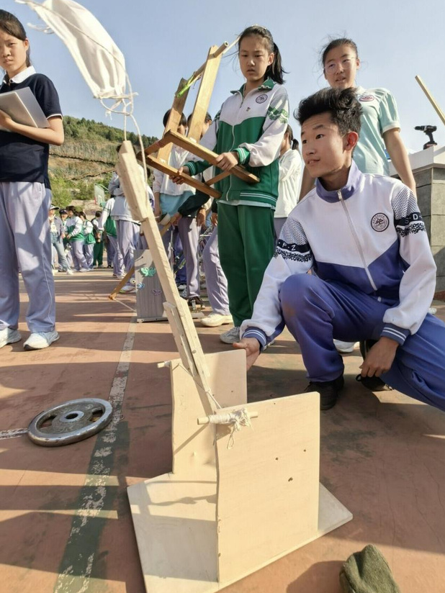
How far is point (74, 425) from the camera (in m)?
1.33
